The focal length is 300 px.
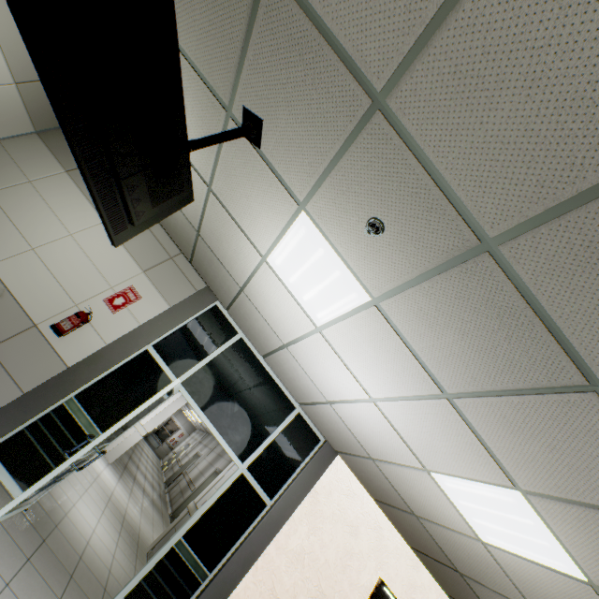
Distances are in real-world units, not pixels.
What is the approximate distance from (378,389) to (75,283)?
4.37 m

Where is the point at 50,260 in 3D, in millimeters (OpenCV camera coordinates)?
(-3546, -552, 4258)

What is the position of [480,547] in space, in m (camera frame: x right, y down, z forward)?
(2.09, 2.87, 3.45)

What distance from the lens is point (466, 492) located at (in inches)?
121

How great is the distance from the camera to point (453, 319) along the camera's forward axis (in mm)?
2072

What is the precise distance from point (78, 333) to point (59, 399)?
2.81 ft

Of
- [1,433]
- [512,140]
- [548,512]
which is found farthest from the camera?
[1,433]

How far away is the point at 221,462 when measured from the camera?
1239 centimetres

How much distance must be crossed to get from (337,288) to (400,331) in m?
0.66

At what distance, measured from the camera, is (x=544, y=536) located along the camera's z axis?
2.61m

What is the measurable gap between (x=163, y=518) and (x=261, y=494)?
7.68 meters

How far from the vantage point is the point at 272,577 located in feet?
13.5

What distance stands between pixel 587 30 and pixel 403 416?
298 centimetres

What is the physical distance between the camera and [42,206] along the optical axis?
4.44 metres

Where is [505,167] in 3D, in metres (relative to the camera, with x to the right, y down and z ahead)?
(0.98, -0.63, 1.42)

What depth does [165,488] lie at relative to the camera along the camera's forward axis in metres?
15.0

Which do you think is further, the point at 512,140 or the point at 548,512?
the point at 548,512

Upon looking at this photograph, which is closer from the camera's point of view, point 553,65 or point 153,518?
point 553,65

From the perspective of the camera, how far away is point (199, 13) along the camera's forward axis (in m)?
2.18

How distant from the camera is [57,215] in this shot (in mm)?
4480

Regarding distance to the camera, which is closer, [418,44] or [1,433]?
[418,44]

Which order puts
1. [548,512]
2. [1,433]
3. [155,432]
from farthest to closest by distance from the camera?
[155,432] → [1,433] → [548,512]

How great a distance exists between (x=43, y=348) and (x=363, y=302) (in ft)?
13.6
